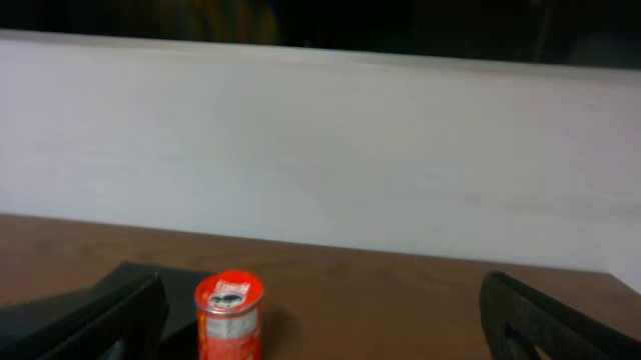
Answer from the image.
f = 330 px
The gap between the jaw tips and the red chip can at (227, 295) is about 0.277 metres.
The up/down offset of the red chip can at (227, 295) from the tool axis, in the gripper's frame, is 0.182 metres down.
